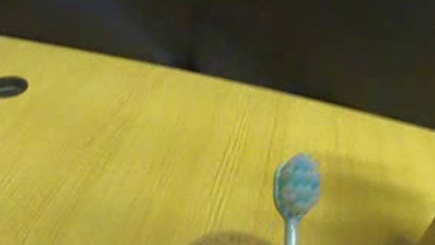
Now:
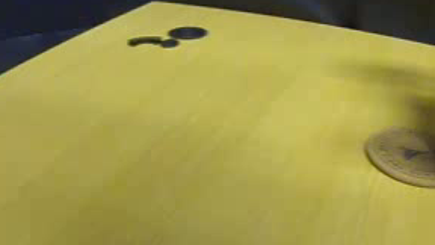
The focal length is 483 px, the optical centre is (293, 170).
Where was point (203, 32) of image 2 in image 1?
[22, 85]
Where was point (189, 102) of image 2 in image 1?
out of view
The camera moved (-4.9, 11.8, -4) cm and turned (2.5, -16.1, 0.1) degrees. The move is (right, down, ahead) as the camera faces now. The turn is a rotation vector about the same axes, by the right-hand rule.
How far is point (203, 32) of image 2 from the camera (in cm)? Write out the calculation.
Same point in image 1: (22, 85)
Lens distortion: too large to triangulate
Depth ≈ 61.3 cm
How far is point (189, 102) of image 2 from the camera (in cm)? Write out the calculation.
Same point in image 1: out of view, so can't triangulate
Depth ≈ 44.6 cm
